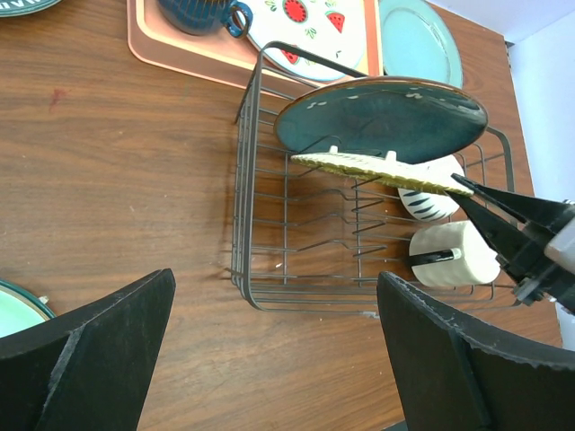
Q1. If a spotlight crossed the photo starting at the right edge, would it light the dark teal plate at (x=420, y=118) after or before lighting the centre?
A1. Before

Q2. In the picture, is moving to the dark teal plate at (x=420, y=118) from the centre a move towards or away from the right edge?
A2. Towards

